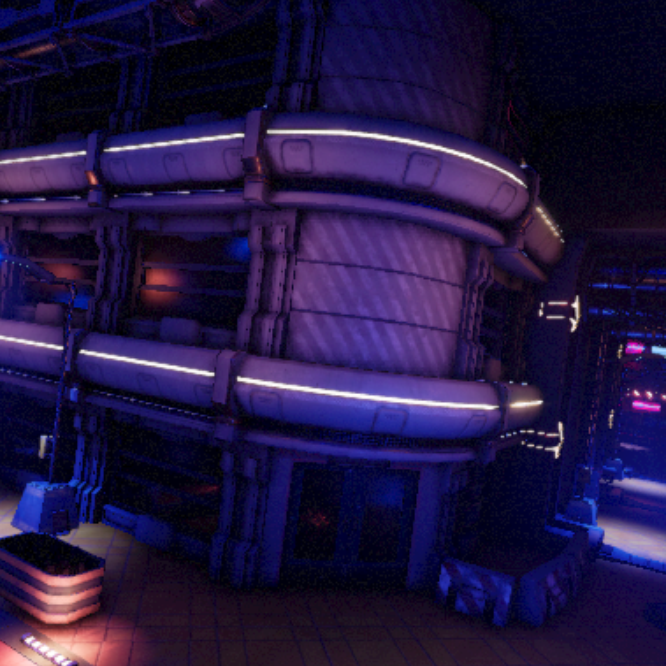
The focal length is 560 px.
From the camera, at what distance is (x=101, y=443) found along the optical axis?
13875mm

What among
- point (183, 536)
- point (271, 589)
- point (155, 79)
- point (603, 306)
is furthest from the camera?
point (603, 306)

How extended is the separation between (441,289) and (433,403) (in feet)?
8.47

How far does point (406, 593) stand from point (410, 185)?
8438 millimetres

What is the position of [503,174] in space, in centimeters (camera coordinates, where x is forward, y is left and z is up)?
(1127, -337, 310)

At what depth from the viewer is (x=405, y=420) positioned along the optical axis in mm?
10384

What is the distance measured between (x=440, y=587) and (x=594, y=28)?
41.1 ft

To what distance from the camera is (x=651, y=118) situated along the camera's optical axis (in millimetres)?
15623

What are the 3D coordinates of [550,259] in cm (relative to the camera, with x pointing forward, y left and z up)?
(1598, -616, 205)

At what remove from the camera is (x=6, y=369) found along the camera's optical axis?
15.5 m

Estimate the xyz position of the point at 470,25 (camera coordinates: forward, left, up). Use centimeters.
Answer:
(1191, -283, 630)

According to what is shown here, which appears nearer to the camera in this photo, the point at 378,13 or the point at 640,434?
the point at 378,13

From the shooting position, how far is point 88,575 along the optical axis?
9178mm

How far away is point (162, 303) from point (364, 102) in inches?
258

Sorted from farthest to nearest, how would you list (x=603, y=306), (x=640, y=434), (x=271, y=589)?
(x=640, y=434), (x=603, y=306), (x=271, y=589)

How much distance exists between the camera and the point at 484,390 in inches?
456

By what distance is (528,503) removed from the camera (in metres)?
16.3

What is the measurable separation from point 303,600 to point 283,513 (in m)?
1.70

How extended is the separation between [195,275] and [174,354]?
2.36m

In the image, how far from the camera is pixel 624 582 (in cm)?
1408

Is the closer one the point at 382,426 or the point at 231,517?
the point at 382,426

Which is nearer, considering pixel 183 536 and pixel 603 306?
pixel 183 536

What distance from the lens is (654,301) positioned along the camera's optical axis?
19.3 meters
